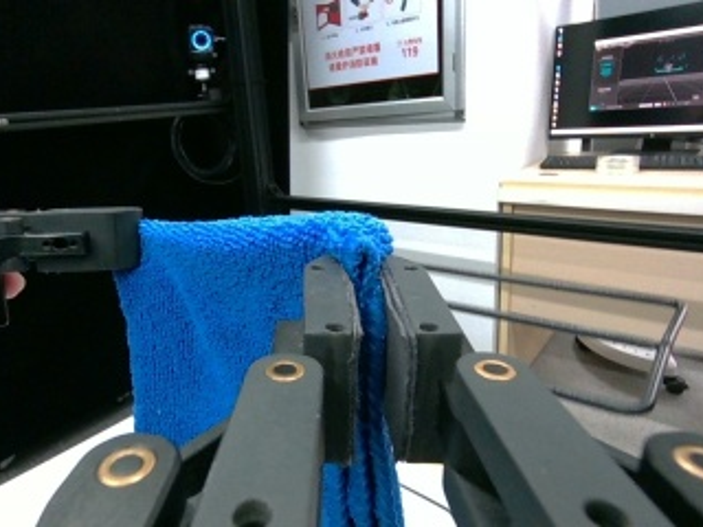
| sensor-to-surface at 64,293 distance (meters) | 1.37 |
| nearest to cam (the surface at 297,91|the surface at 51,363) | surface at 51,363 |
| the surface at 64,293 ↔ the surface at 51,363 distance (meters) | 0.22 |
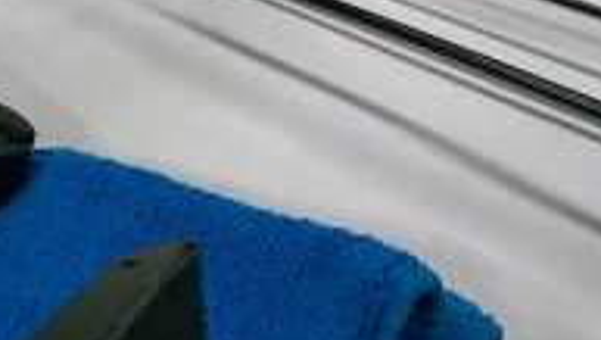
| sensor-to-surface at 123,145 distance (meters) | 0.20 |
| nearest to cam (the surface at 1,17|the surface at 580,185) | surface at 580,185 |
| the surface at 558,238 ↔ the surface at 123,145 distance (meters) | 0.12 |
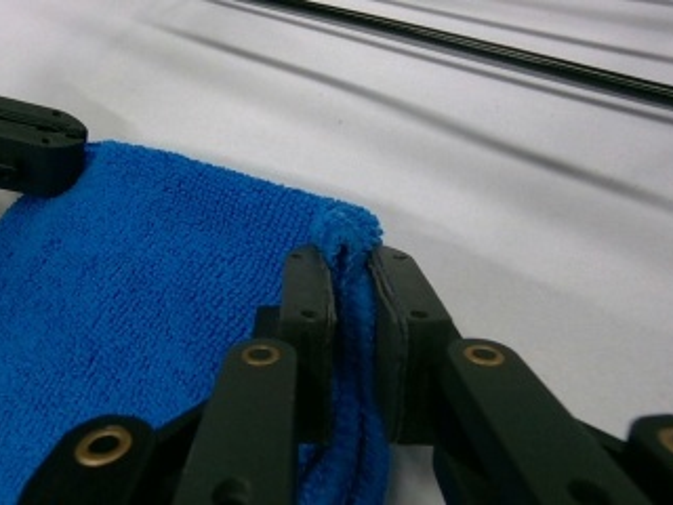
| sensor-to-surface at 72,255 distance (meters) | 0.14 |
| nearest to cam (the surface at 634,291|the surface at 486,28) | surface at 634,291 |
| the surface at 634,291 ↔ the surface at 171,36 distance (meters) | 0.19 |
